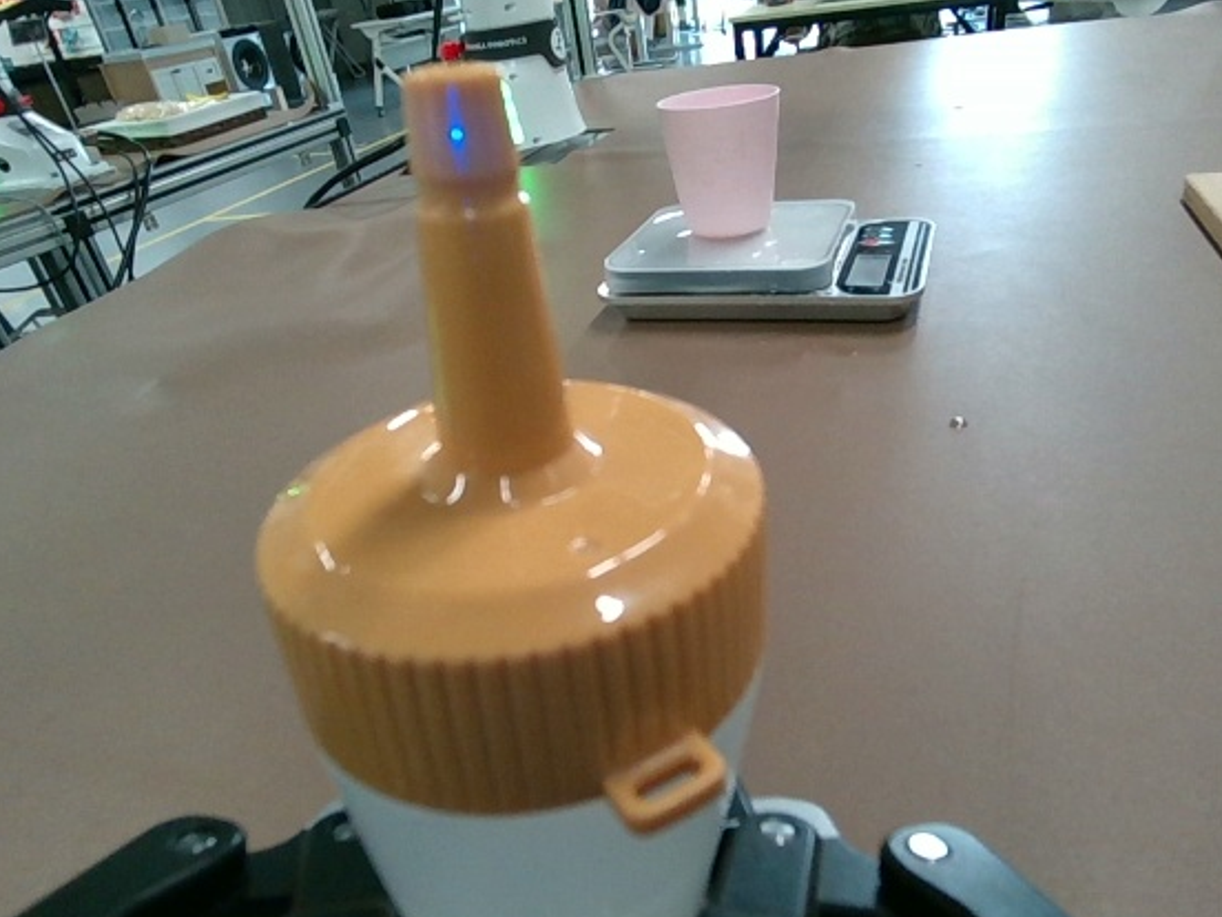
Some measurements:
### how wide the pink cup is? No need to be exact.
I'd put it at 66 millimeters.

